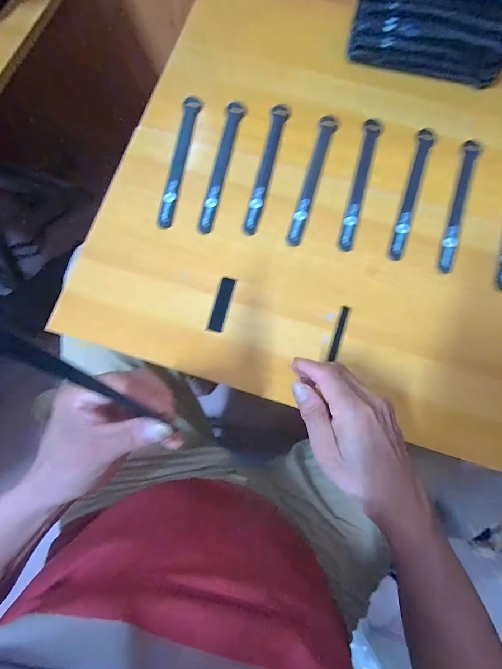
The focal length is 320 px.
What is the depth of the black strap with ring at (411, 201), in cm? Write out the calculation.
Edge pixels: (428, 129), (392, 260)
True span ≈ 17.7 cm
Span in pixels = √((428 - 392)² + (260 - 129)²) = 136 px
Depth = focal length · true span / span in pixels = 320 · 17.7 / 136 = 41.6 cm
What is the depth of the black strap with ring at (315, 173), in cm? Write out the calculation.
Edge pixels: (331, 116), (290, 245)
True span ≈ 17.8 cm
Span in pixels = √((331 - 290)² + (245 - 116)²) = 135 px
Depth = focal length · true span / span in pixels = 320 · 17.8 / 135 = 42.2 cm
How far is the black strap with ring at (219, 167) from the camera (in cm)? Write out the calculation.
Edge pixels: (238, 102), (200, 232)
True span ≈ 18.0 cm
Span in pixels = √((238 - 200)² + (232 - 102)²) = 135 px
Depth = focal length · true span / span in pixels = 320 · 18.0 / 135 = 42.7 cm
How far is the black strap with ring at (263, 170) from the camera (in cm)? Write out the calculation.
Edge pixels: (282, 104), (249, 234)
True span ≈ 17.6 cm
Span in pixels = √((282 - 249)² + (234 - 104)²) = 134 px
Depth = focal length · true span / span in pixels = 320 · 17.6 / 134 = 42.0 cm
